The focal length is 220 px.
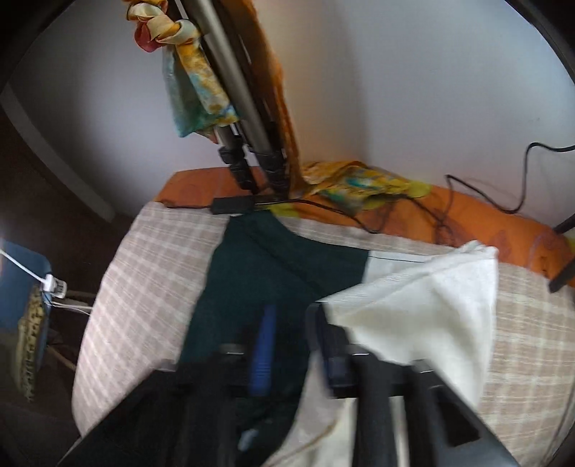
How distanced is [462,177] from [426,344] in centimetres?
16.5

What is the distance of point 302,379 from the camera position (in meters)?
0.14

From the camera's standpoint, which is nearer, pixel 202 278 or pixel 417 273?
pixel 417 273

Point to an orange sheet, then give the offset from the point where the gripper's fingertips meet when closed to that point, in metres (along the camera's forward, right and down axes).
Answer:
[467, 219], offset (0.038, 0.180, -0.067)

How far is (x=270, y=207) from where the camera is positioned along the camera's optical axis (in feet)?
0.81

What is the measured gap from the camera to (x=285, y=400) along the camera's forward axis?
0.453 feet

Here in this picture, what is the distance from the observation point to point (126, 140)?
0.35 meters

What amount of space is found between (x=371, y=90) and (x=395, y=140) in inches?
2.20

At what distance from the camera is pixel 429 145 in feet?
0.52

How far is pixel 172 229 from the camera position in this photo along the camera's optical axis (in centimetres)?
29.6

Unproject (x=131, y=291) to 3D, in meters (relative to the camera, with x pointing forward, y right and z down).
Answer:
(0.265, -0.232, 0.061)

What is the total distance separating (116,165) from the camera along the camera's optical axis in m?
0.50

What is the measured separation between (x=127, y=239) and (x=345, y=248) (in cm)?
38.4

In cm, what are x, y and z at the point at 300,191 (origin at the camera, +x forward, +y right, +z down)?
(23.1, 1.3, -6.3)

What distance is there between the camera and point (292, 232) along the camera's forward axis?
8.58 inches

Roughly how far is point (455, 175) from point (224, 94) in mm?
227

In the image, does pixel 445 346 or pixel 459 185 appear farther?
pixel 459 185

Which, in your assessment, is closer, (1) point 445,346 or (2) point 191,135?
(1) point 445,346
